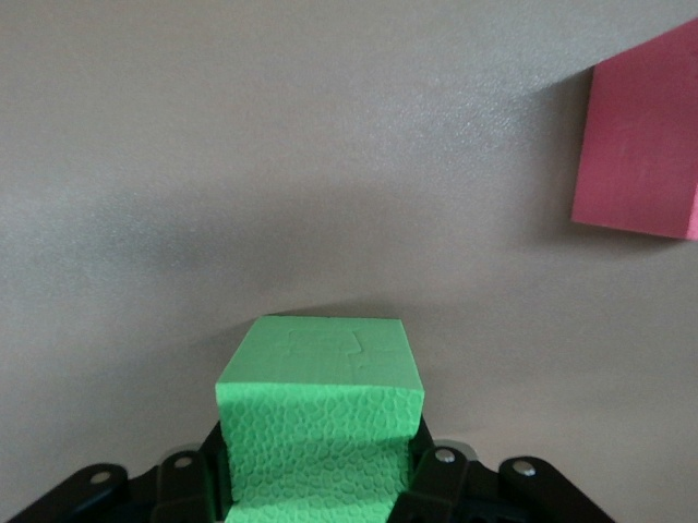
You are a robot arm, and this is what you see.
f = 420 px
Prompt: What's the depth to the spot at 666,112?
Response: 5.0 inches

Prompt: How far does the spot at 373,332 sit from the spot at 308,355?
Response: 1.3 inches

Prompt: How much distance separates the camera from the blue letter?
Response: Blue letter not visible

